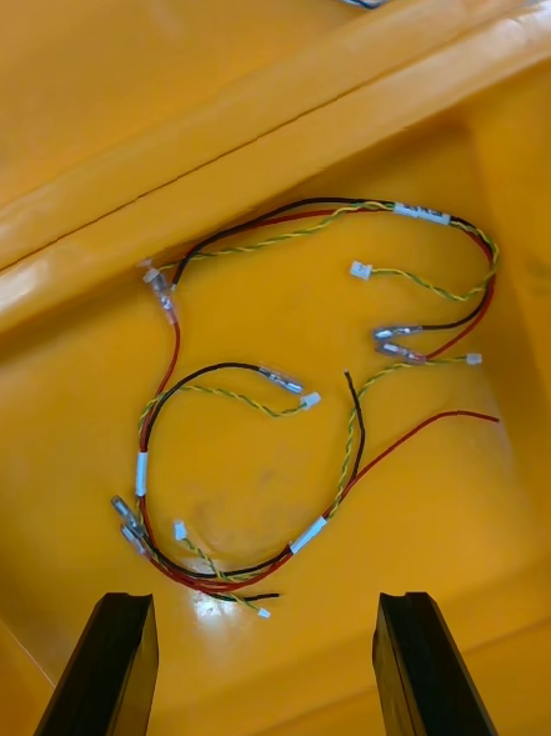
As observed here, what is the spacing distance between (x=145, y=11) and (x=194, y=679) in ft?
1.05

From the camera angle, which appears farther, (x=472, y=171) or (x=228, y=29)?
(x=472, y=171)

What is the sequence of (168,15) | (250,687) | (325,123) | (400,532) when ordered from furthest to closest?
(250,687), (400,532), (168,15), (325,123)

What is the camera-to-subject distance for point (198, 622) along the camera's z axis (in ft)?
0.86

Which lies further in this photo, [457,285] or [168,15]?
[457,285]

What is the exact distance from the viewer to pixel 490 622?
0.910 feet

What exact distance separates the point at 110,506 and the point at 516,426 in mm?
201

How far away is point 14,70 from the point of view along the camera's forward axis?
0.18m

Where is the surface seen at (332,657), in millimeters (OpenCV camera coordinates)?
(32, 163, 276)

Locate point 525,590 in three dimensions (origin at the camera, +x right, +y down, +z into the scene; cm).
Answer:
(13.8, 12.3, 27.2)

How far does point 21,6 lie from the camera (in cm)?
17.4

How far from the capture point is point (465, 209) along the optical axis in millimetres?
208

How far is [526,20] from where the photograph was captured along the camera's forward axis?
0.13 m

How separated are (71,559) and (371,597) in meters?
0.16

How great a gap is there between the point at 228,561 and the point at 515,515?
0.495 ft

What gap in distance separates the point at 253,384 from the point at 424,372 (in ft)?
0.26

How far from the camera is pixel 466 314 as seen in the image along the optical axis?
0.22 metres

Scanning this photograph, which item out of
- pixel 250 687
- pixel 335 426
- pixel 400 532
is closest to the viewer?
pixel 335 426

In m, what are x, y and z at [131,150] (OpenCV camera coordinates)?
(-0.040, -0.060, 0.136)

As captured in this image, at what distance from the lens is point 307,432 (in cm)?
23.3

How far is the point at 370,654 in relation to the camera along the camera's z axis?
0.28 meters

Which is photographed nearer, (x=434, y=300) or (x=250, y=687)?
(x=434, y=300)

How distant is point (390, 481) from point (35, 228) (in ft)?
0.62
